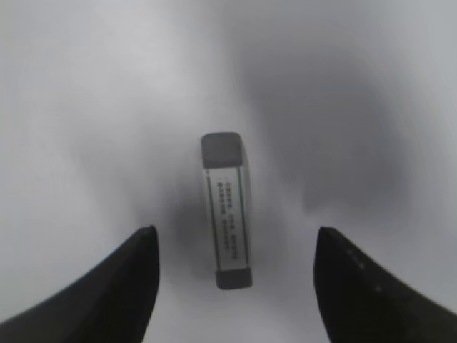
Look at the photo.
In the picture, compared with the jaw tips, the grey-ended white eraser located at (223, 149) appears higher.
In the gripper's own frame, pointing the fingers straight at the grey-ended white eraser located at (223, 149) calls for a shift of 0.5 cm left and 2.8 cm up.
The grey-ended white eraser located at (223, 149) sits 3.9 cm from the gripper's fingertips.
